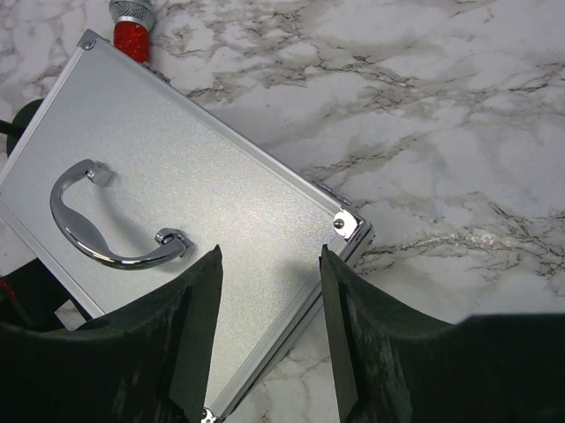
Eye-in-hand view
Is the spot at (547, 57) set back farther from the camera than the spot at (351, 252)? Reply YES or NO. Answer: YES
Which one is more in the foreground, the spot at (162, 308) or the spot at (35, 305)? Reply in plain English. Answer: In the depth comparison of the spot at (162, 308) and the spot at (35, 305), the closer one is the spot at (162, 308).
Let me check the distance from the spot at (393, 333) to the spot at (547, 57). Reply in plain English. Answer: The distance separating the spot at (393, 333) and the spot at (547, 57) is roughly 36.9 cm.
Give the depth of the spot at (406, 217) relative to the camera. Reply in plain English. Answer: By my estimate, the spot at (406, 217) is 33.0 cm from the camera.
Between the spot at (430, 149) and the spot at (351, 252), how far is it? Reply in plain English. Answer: The spot at (351, 252) and the spot at (430, 149) sit about 18.3 cm from each other.
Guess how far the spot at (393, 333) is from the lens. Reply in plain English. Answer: By my estimate, the spot at (393, 333) is 6.2 cm from the camera.
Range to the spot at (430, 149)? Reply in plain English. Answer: From the lens, the spot at (430, 149) is about 33.0 cm away.
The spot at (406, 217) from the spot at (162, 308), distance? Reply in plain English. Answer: A straight line from the spot at (406, 217) to the spot at (162, 308) would be 28.5 cm long.
